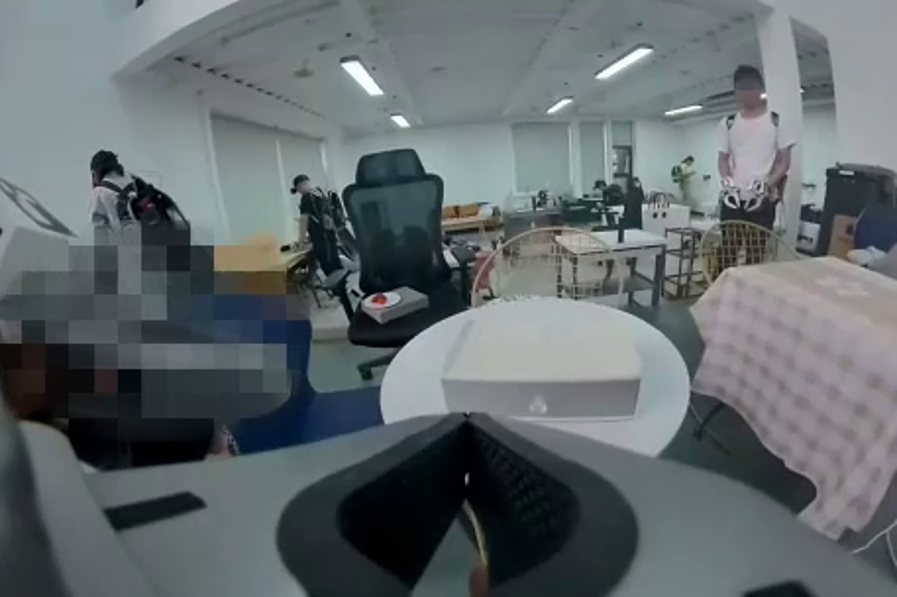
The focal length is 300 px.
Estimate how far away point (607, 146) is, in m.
5.627
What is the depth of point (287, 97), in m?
3.609
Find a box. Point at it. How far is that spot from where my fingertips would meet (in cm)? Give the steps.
Where the fingertips would meet: pixel (455, 412), depth ≈ 10.7 cm
Box: pixel (513, 362), depth ≈ 35.9 cm
Ahead = object depth - fingertip depth = 35.9 - 10.7 = 25.2 cm
Right of the fingertips ≈ 5.6 cm
Down from the fingertips ≈ 5.8 cm
Straight-line distance = √(ahead² + right² + down²) = √(25.2² + 5.6² + 5.8²) = 26.5 cm
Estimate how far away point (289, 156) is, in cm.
443.0
